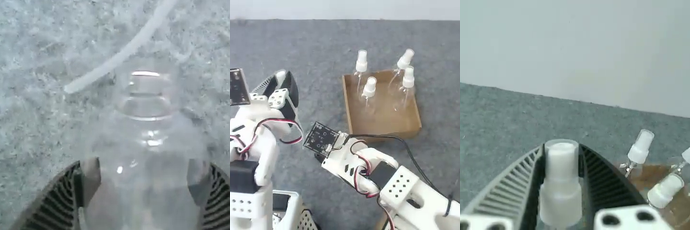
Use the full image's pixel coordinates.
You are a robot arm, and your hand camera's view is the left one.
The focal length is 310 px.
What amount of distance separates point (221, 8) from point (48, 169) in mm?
192

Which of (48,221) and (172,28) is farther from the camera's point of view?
(172,28)

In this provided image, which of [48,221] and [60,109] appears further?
[60,109]

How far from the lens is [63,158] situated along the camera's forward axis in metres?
0.208

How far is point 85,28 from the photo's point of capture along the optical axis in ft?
0.795

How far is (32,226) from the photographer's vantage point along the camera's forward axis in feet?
0.307

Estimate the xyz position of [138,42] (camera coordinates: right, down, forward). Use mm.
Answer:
(18, -56, 242)

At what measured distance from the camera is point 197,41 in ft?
0.811

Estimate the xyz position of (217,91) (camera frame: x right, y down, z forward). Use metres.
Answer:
(0.079, -0.019, 0.233)

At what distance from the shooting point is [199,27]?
9.92 inches

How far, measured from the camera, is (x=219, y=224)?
9.3 cm

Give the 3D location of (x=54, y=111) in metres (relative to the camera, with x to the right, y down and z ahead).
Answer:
(-0.040, -0.003, 0.219)

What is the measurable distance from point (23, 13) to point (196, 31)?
0.435 feet

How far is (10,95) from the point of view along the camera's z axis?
221mm

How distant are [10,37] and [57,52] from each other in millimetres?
34

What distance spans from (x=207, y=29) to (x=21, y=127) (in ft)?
0.531

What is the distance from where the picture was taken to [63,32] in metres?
0.239

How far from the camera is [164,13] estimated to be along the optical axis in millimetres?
253

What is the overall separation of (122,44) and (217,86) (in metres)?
0.080

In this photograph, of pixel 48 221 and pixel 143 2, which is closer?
pixel 48 221

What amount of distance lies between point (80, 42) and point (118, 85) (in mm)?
46
